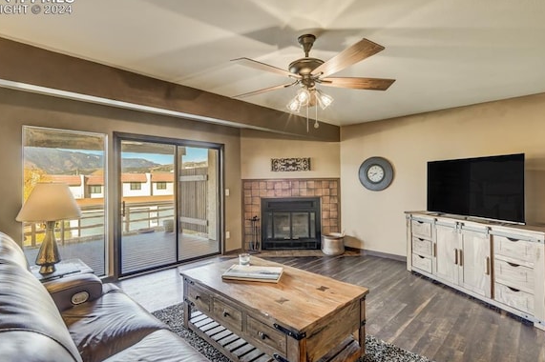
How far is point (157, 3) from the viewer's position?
1.62m

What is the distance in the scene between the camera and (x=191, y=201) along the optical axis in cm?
447

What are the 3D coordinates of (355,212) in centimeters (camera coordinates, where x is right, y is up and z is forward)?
(157, -61, 514)

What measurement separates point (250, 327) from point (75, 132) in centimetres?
304

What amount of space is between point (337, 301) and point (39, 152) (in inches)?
137

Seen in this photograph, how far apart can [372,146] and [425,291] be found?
2541 millimetres

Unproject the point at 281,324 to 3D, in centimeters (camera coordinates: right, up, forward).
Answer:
(5, -86, 159)

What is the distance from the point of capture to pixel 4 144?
2606 mm

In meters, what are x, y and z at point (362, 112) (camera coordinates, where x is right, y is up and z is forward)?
(1.43, 1.09, 4.36)

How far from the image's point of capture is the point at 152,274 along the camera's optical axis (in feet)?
12.2

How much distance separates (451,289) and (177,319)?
3.27m

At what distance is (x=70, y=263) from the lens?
2515 mm

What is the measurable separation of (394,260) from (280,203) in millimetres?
2194

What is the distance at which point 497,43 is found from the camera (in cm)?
226

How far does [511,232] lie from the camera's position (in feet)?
9.25

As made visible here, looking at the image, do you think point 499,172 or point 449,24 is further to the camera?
point 499,172

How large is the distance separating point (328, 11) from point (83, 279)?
8.36 feet

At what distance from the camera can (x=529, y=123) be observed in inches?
138

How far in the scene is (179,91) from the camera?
9.70ft

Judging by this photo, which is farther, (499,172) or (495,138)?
(495,138)

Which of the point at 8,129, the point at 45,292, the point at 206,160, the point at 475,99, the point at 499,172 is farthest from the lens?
the point at 206,160

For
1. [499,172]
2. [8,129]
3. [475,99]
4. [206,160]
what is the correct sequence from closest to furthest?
[8,129], [499,172], [475,99], [206,160]

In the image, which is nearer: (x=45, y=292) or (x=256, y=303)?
(x=45, y=292)
